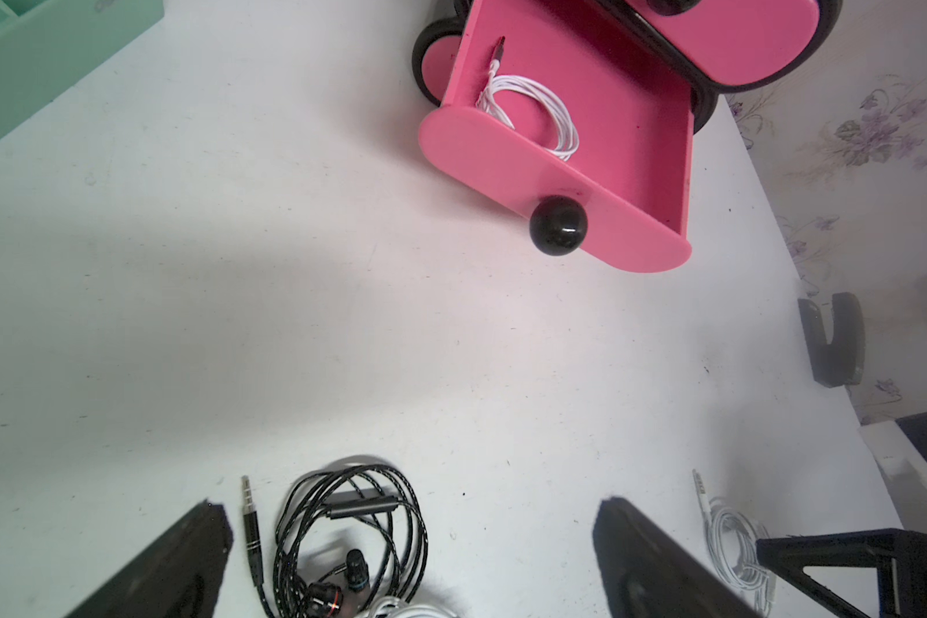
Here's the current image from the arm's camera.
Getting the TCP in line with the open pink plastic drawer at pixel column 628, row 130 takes 15.5 cm to the right and 6.3 cm up.
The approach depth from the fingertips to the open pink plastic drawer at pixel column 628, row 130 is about 24.0 cm.
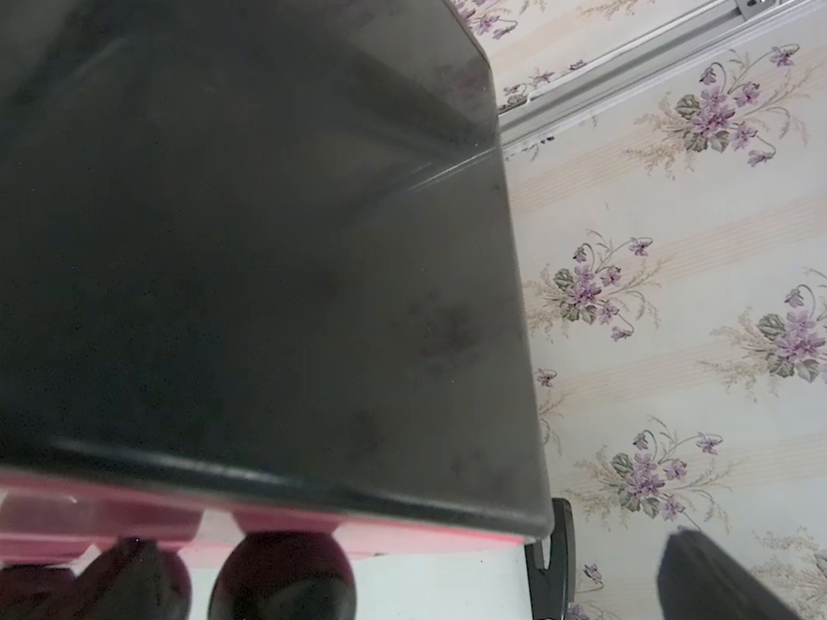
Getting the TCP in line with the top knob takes 2.6 cm to the left and 1.4 cm down.
